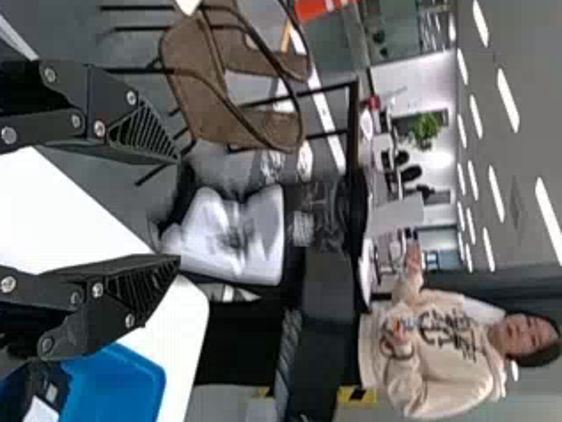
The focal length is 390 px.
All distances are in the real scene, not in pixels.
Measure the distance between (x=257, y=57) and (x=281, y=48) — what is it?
2395 millimetres

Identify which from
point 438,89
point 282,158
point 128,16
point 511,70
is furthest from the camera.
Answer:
point 438,89

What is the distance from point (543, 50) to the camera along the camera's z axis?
168.28 inches

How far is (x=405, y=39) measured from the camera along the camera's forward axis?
10.096m

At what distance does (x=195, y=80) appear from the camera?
59.75 inches

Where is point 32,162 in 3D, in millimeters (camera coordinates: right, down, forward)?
(-301, -59, 480)

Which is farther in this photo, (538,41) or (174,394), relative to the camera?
(538,41)

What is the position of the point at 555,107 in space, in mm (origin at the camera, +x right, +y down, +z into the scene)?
(3101, -1173, 4124)

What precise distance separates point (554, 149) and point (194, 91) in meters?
4.522

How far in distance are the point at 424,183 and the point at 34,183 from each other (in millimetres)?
10369

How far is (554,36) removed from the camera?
12.937ft

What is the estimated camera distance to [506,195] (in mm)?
6543

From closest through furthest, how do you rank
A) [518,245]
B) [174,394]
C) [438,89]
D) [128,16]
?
[174,394] → [128,16] → [518,245] → [438,89]

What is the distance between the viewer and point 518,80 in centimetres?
530.7

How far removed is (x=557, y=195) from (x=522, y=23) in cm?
235.6

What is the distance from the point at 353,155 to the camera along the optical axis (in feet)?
5.450

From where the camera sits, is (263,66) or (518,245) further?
(518,245)

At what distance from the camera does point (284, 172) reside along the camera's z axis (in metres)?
3.622

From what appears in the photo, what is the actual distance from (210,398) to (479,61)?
792.2 cm

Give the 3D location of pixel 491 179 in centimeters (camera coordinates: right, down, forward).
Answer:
(410.1, -60.3, 720.8)

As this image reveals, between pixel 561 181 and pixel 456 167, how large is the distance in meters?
5.789

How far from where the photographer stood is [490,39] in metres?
6.452

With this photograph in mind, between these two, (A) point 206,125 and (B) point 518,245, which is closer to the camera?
(A) point 206,125
